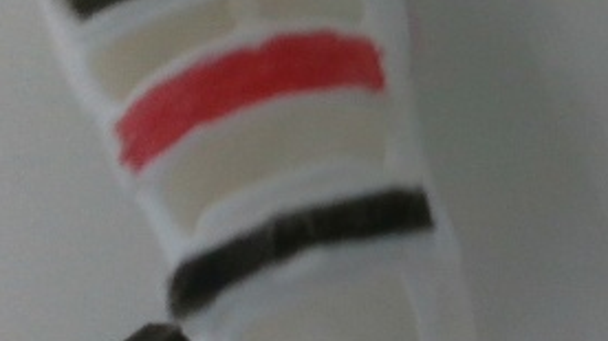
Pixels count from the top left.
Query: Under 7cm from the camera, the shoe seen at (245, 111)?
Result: No.
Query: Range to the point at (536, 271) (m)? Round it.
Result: 0.20m.
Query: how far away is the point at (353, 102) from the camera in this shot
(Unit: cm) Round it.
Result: 16cm.
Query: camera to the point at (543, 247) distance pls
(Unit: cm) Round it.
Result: 20cm.
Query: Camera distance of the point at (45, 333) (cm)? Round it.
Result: 20cm.
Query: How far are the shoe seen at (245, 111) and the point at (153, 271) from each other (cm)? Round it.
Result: 5cm.
